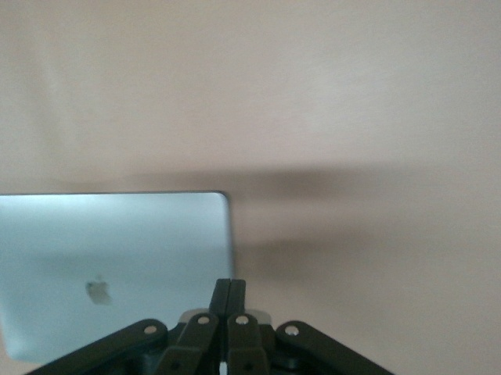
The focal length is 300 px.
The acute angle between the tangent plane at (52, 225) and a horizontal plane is 1°.
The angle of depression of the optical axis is 74°.
